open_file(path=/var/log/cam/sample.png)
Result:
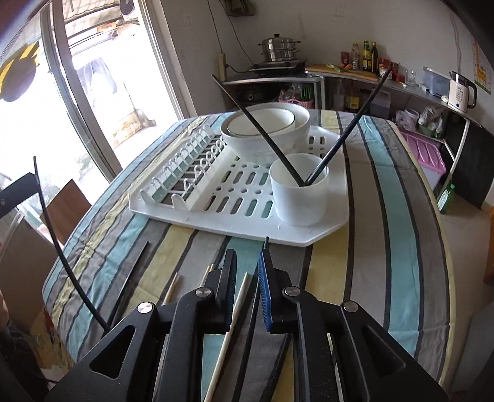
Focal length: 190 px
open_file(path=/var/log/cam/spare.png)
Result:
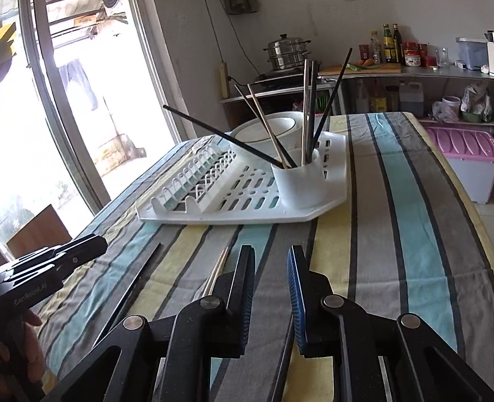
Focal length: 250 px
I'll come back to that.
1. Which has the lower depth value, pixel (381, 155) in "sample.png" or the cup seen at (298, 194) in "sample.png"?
cup seen at (298, 194) in "sample.png"
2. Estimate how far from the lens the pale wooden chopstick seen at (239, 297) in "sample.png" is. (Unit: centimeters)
18.6
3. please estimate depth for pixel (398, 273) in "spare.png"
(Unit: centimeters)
21.1
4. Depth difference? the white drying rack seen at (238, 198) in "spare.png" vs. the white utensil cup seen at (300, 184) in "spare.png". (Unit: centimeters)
10.0
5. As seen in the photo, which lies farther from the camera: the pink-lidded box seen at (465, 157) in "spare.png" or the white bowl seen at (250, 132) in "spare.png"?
pink-lidded box
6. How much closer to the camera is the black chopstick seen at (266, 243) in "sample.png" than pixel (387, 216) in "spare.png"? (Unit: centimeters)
6.6
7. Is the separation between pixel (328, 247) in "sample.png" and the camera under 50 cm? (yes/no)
yes
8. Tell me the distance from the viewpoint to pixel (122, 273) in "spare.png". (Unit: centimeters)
33.9
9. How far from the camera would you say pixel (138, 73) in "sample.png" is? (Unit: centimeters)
193.5
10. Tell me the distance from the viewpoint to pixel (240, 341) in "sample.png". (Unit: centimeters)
15.5
